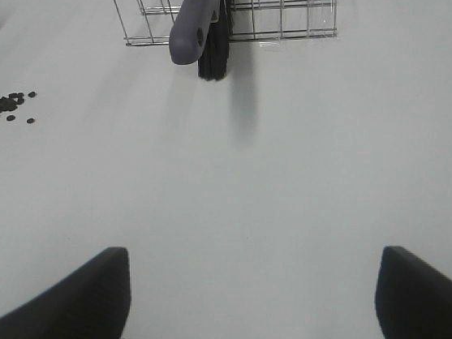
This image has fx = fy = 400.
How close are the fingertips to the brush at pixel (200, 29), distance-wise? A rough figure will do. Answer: 29 cm
